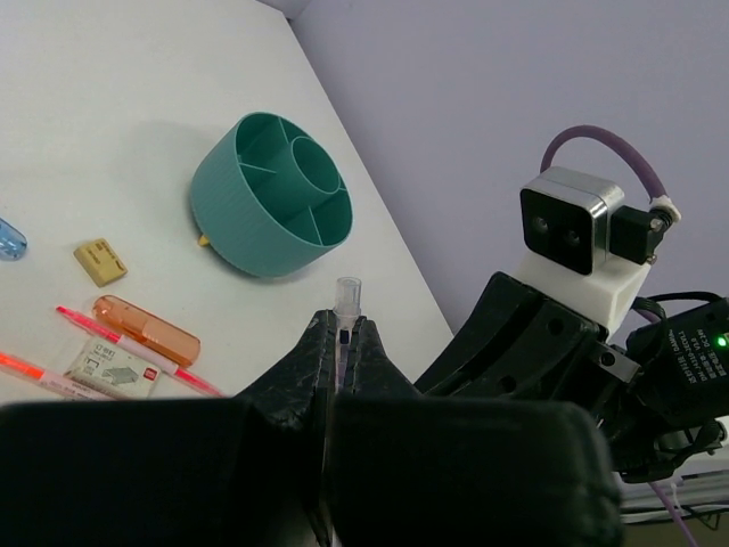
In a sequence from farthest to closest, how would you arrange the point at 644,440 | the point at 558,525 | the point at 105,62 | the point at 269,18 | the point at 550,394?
the point at 269,18, the point at 105,62, the point at 644,440, the point at 550,394, the point at 558,525

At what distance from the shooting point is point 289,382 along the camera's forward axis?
0.09 metres

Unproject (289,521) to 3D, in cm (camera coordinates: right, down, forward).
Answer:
(-1.1, 3.6, 6.5)

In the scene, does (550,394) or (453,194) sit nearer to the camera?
(550,394)

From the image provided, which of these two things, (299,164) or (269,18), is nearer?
(299,164)

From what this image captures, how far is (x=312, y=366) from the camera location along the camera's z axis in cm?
9.8

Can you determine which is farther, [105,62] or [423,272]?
[423,272]

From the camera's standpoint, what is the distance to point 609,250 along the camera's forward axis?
20.4 centimetres

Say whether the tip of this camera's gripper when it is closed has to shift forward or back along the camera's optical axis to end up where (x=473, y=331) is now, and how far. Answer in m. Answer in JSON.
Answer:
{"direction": "forward", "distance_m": 0.063}

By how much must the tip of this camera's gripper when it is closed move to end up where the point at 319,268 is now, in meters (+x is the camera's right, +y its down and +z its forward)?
(-0.049, -0.028, 0.398)

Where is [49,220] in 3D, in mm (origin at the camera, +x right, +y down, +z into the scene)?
(-233, -42, 327)

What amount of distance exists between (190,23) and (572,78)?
0.52m

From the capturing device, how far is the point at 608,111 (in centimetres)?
61.2

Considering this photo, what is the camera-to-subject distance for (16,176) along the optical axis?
12.74 inches

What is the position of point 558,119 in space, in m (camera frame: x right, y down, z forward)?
(0.281, -0.230, 0.644)

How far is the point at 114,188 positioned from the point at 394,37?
21.53 inches

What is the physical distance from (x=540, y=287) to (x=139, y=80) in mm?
447

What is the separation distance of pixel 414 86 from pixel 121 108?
0.47m

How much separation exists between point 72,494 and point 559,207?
20.7cm

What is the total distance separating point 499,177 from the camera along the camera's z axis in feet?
2.30

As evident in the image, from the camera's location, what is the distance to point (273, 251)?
404 mm

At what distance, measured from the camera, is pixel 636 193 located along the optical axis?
616 millimetres

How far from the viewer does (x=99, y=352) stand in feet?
0.99

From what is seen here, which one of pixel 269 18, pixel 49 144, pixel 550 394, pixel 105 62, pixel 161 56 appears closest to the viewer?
pixel 550 394

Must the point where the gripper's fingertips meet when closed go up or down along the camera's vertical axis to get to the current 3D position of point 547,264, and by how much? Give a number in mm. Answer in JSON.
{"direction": "up", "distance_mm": 23}

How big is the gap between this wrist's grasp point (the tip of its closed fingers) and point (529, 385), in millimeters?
87

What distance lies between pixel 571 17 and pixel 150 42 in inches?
21.45
